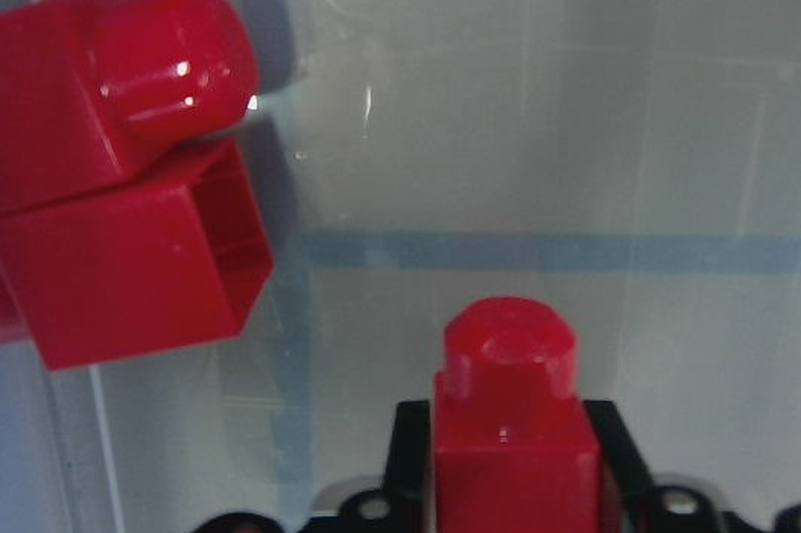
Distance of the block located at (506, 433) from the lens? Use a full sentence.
Seen from the camera, the block located at (506, 433) lies at a depth of 13.7 centimeters.
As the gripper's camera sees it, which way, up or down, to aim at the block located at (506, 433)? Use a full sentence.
Judging by the wrist camera, the tool tip reaches alignment with the block located at (506, 433) by moving up.
